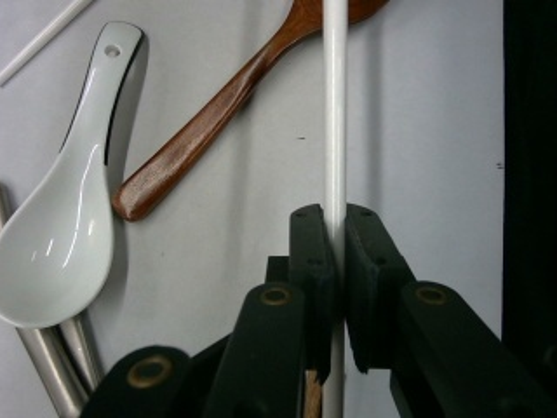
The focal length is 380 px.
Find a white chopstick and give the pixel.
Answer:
(335,114)

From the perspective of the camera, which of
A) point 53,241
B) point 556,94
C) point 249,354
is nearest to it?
point 249,354

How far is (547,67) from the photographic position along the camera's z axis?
0.676 feet

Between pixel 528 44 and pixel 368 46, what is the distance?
4.45 inches

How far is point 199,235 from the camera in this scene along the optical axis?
163 millimetres

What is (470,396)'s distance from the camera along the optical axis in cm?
4.7

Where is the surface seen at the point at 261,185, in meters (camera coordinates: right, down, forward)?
(-0.007, -0.010, 0.164)

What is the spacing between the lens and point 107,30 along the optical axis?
6.67 inches

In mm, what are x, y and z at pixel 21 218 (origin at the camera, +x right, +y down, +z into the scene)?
(-101, 4, 153)

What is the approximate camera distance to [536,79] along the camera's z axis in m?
0.205

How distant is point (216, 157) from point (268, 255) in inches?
1.92

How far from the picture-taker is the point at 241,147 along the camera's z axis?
168mm

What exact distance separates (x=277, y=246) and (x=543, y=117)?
167 millimetres

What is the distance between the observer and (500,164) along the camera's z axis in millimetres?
157

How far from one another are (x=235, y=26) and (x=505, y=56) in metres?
0.125

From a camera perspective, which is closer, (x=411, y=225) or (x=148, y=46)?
(x=411, y=225)

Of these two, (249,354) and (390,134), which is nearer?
(249,354)

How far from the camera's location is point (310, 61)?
0.171m
